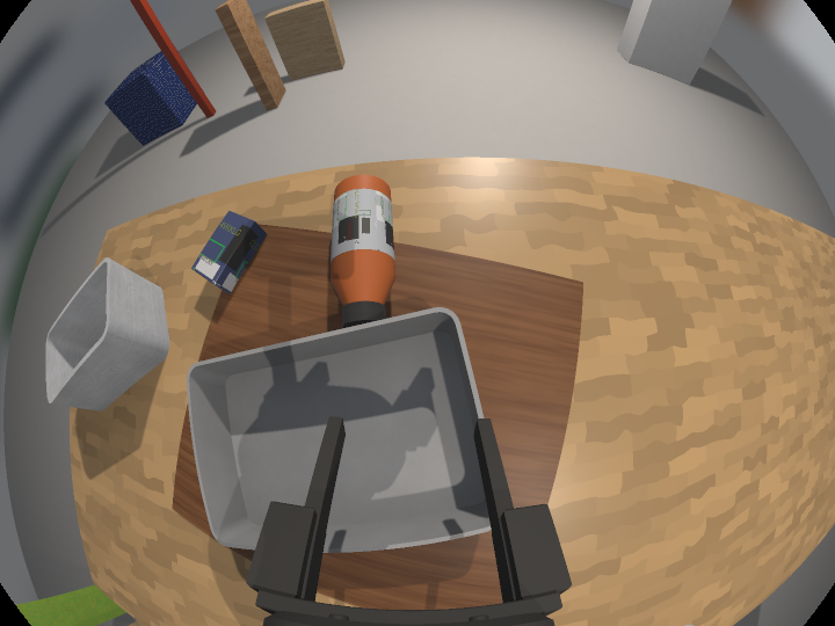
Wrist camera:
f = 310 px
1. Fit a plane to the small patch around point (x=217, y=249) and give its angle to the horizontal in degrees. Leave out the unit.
0
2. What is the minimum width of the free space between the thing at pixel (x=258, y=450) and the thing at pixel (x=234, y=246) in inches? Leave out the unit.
2.9
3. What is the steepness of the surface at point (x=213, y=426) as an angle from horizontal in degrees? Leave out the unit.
90
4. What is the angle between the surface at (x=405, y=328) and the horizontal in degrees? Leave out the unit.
90
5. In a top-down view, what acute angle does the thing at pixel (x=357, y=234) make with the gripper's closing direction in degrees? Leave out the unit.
85
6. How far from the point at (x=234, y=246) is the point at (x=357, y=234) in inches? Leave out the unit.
5.0
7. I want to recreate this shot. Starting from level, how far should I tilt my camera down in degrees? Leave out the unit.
72
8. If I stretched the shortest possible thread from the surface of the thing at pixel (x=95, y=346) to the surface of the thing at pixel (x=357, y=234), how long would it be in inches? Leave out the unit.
7.9
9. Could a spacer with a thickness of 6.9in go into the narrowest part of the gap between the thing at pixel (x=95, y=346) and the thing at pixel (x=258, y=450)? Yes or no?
No
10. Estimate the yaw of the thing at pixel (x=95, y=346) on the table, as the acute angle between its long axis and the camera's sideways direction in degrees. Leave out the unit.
29
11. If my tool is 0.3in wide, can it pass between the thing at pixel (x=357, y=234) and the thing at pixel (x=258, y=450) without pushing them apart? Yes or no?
No
